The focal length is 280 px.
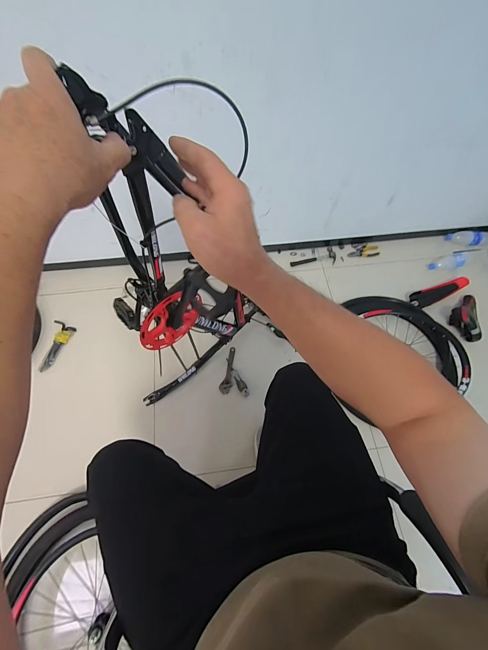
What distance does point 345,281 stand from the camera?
4.344ft

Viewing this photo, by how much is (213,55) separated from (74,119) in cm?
74.4

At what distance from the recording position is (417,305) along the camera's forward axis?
1.239m

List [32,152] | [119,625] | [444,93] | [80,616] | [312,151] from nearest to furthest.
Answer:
[32,152]
[119,625]
[80,616]
[312,151]
[444,93]

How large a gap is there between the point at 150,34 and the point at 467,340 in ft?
4.832

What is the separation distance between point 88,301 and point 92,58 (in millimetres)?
797

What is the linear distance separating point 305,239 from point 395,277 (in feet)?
1.497

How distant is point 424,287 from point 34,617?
5.793 feet

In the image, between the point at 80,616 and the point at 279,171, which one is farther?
the point at 279,171

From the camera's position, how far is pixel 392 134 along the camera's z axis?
1101 mm

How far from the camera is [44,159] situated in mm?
207

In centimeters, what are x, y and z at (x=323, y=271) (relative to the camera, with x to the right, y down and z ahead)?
(37.7, -25.3, 133.5)

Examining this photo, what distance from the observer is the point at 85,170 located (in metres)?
0.234

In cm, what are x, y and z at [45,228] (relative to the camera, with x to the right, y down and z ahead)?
(-14.3, -7.0, 20.3)

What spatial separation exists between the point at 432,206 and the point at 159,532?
5.095 feet

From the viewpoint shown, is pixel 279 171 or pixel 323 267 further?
pixel 323 267

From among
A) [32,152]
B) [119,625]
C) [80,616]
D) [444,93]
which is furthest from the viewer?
[444,93]

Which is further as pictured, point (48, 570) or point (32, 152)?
point (48, 570)

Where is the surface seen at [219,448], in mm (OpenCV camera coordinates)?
(-90, 459, 1047)

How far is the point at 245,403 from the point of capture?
43.33 inches

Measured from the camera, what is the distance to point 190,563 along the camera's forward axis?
0.446 meters

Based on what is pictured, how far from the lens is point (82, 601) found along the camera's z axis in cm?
78.3

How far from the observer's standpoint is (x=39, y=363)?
1.100 metres
